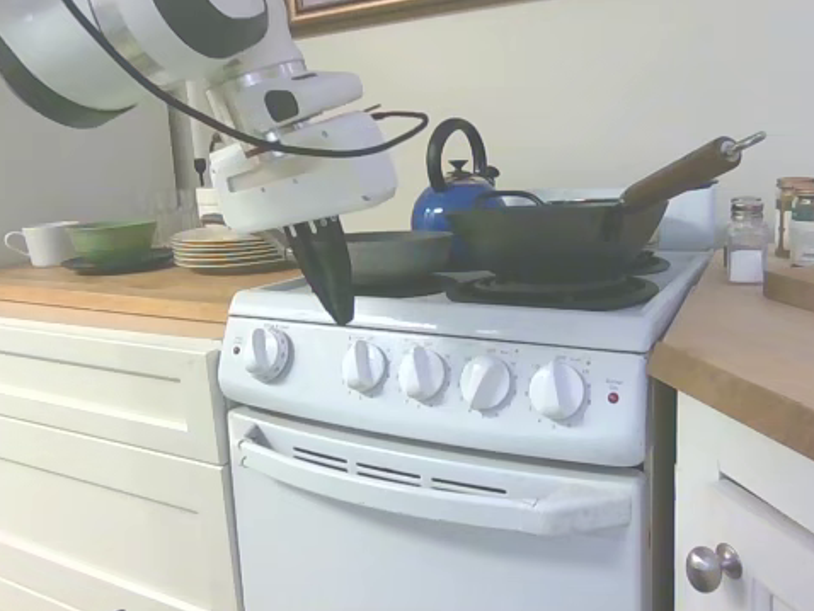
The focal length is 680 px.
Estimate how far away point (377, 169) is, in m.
0.52
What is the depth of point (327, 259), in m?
0.57
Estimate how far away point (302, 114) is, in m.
0.50
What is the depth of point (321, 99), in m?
0.50
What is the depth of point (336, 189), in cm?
52.5
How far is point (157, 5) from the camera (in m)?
0.42
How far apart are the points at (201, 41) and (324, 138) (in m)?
0.11
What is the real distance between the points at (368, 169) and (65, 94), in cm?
21.4
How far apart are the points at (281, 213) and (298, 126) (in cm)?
9.4
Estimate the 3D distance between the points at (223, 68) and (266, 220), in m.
0.14
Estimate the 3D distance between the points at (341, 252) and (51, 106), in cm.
24.1
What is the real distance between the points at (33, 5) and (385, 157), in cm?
25.8
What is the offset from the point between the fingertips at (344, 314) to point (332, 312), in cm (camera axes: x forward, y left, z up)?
-0.8, 0.9, 0.2
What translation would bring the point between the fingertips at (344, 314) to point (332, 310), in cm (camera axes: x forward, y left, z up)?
-0.8, 0.9, 0.4
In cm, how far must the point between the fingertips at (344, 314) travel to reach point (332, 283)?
3.8
